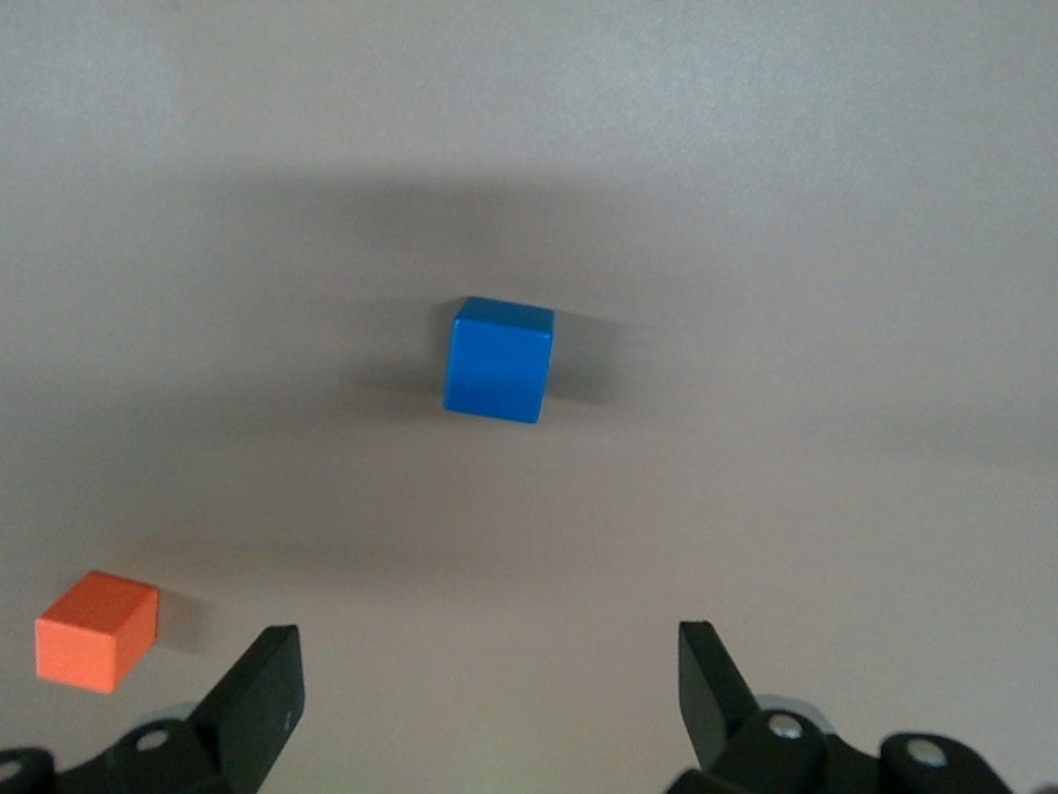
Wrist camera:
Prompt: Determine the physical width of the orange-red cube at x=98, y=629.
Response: 7.4 cm

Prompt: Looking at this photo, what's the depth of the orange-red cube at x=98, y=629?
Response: 40.5 cm

